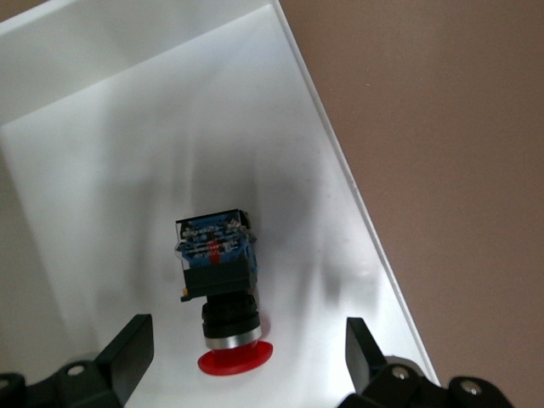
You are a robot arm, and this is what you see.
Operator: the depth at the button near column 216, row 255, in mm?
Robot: I'd say 166 mm.
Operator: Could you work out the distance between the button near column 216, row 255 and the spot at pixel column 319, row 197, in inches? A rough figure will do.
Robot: Approximately 3 in.
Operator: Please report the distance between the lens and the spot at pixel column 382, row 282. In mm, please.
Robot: 185 mm or so.
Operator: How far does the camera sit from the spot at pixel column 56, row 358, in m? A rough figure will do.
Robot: Around 0.20 m.
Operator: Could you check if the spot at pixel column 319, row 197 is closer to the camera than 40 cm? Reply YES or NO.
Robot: YES
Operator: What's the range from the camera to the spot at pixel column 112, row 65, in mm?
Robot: 194 mm.
